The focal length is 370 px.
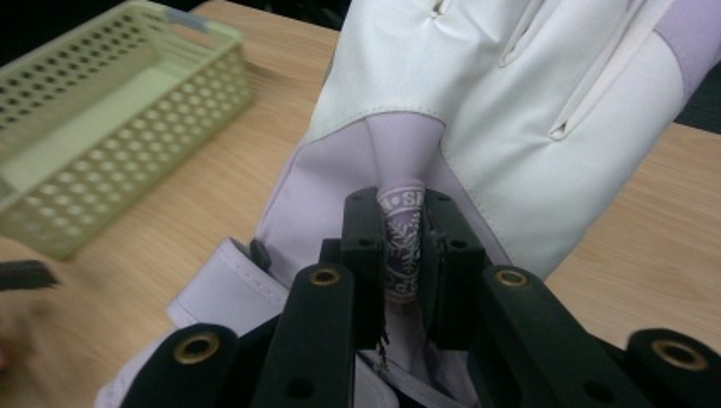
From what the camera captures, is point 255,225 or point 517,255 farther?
point 255,225

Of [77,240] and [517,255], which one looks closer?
[517,255]

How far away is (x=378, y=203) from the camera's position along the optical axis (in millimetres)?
99

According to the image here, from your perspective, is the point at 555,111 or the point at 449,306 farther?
the point at 555,111

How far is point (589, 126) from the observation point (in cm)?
10.8

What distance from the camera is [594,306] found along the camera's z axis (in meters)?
0.271

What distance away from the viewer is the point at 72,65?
1.464 feet

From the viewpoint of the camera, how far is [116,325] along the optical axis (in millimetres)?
299

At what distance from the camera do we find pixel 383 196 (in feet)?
0.328

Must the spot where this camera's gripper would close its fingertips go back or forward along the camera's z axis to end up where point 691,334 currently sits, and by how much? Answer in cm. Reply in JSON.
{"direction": "forward", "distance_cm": 14.2}

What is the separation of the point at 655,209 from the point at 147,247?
0.453 metres

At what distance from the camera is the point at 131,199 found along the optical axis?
367 mm

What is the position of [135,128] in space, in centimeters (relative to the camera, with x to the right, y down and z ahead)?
(-20.7, -7.1, 33.9)

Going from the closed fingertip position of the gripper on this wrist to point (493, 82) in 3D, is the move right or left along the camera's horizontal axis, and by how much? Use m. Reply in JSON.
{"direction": "right", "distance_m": 0.030}

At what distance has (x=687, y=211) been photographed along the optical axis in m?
0.309

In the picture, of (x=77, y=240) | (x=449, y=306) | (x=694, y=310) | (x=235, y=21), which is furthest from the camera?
(x=235, y=21)

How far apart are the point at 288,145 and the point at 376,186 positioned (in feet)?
1.003

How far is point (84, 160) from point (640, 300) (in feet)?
1.503

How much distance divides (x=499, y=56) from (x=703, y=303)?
288 mm

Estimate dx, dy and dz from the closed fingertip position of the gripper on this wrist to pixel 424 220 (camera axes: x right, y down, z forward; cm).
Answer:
(0.7, -0.4, -2.0)

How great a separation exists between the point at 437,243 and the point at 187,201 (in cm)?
34.5

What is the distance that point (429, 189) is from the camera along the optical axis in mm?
106

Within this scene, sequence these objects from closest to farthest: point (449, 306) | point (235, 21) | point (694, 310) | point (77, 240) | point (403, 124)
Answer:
point (449, 306), point (403, 124), point (694, 310), point (77, 240), point (235, 21)

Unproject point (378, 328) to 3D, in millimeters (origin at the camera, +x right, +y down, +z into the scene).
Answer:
(4, 26, 78)

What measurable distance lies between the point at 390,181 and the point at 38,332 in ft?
1.164

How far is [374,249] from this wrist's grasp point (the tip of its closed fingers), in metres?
0.037

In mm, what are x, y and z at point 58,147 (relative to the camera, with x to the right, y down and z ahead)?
(-355, -69, 433)
